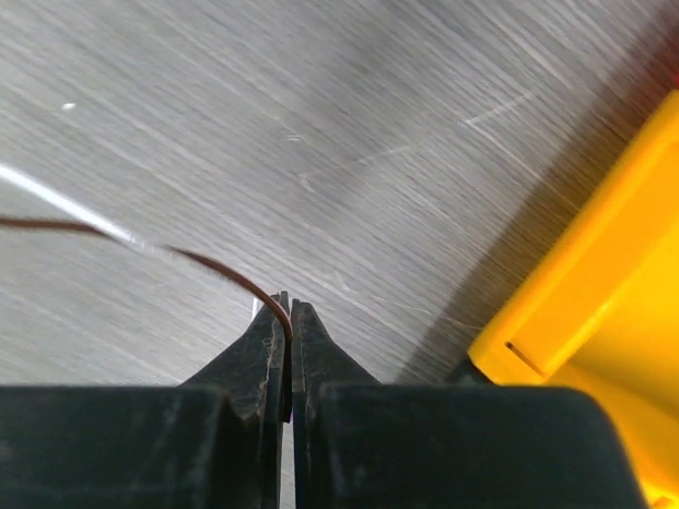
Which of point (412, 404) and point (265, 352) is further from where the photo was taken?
point (265, 352)

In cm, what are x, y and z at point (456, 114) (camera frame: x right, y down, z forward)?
(4.5, -5.5, 19.0)

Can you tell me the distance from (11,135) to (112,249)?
0.192ft

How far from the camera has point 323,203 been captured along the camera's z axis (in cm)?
19.9

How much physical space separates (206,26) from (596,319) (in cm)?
17.5

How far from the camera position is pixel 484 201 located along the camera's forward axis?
0.206 metres

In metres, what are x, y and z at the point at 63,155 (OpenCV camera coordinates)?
(-0.110, -0.040, 0.179)

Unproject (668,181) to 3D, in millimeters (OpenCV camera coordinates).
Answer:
(107, -24, 164)

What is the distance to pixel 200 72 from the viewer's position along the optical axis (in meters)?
0.173

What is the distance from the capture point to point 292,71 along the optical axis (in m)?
0.177

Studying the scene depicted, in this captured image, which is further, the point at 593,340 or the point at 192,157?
the point at 593,340

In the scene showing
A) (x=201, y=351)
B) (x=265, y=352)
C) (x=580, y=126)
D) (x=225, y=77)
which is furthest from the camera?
(x=201, y=351)

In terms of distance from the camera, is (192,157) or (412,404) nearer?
(412,404)

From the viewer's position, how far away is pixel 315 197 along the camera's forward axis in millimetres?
197

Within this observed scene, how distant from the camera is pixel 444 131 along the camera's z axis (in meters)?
0.193

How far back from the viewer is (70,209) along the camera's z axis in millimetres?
187

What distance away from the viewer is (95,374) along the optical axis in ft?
0.723

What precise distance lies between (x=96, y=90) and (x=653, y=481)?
24.2 centimetres

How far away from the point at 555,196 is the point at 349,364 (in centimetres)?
15.4

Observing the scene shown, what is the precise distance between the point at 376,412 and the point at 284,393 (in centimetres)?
7.0

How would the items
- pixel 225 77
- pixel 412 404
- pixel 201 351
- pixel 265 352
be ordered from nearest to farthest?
1. pixel 412 404
2. pixel 265 352
3. pixel 225 77
4. pixel 201 351

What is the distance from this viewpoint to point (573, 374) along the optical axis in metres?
0.220

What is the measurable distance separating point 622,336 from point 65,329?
0.866 ft
